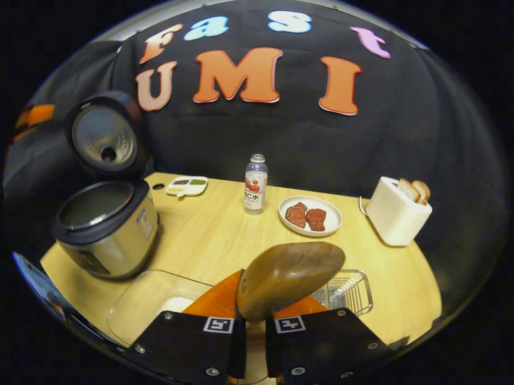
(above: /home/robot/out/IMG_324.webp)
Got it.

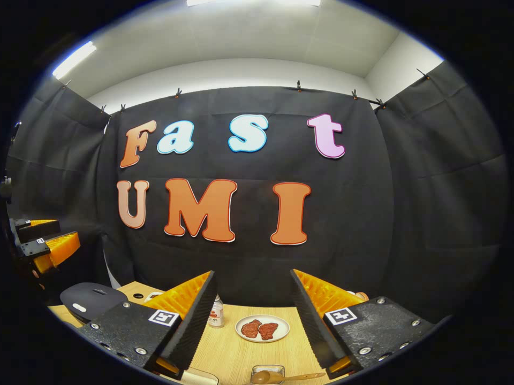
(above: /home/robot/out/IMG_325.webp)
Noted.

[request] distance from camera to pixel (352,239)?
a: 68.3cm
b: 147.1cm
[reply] a
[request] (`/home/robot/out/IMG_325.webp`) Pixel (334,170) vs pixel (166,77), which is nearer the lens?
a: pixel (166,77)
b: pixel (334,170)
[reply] b
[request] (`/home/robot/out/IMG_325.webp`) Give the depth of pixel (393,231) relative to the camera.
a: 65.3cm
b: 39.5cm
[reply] a
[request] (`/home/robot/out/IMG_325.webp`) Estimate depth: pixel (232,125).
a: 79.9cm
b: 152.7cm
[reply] a
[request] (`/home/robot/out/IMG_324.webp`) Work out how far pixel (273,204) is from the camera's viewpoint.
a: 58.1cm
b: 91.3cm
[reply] a
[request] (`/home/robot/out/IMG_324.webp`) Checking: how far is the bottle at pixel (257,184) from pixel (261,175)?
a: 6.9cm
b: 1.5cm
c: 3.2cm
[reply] c
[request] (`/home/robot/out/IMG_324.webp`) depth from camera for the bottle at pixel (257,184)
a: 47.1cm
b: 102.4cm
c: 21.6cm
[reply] a
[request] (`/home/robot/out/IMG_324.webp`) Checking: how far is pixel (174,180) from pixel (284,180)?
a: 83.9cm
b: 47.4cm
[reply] b
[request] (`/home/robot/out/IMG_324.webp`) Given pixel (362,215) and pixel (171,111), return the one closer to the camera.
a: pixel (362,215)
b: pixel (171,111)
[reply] a
